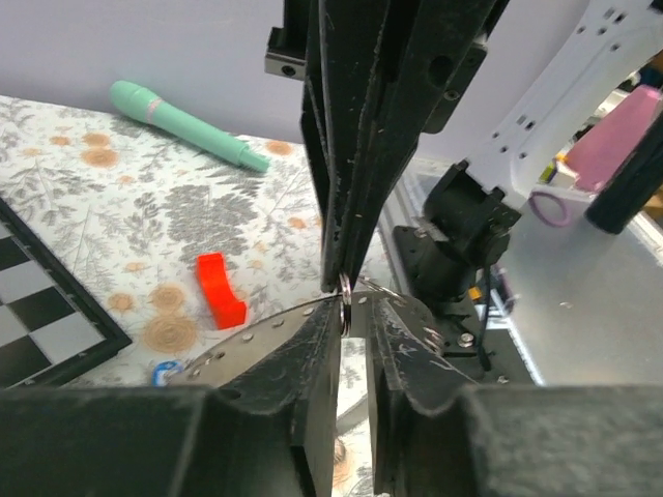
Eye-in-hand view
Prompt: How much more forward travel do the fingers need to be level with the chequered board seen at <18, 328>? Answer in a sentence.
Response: The axial distance from the jaws to the chequered board seen at <18, 328> is 86 mm.

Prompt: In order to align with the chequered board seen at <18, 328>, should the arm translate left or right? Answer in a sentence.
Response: For alignment with the chequered board seen at <18, 328>, the direction of travel is left.

